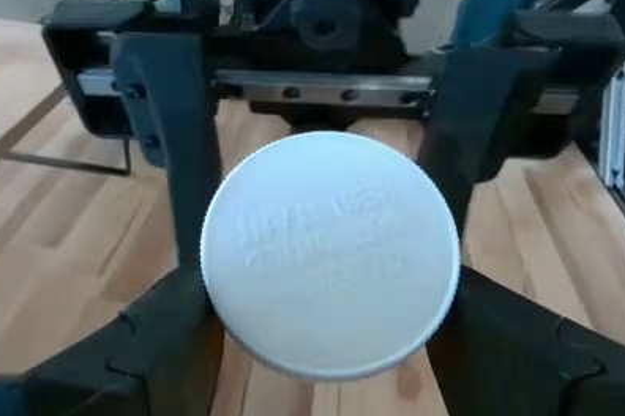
What gripper opening do I need for the white cap at x=332, y=240?
A) 162 millimetres
B) 85 millimetres
C) 44 millimetres
D) 23 millimetres
C
